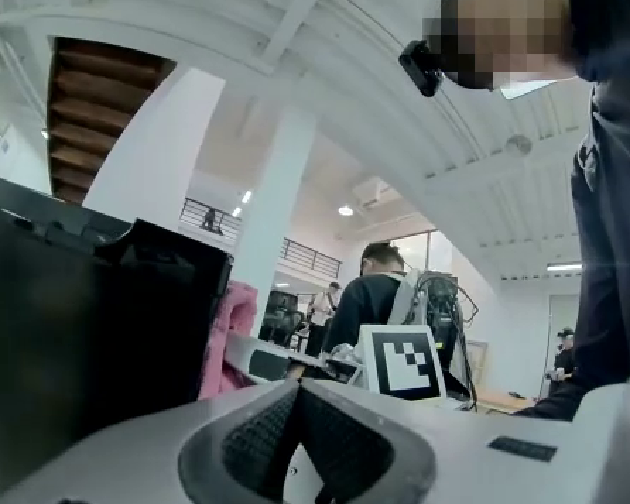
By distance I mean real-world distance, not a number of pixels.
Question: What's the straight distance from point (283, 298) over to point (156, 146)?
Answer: 1.85 m.

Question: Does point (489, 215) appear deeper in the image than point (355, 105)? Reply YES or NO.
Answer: YES.

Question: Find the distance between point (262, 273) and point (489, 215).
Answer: 2.93 m.

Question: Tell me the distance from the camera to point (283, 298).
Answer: 2.24 m.

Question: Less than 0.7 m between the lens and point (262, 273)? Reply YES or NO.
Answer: NO.

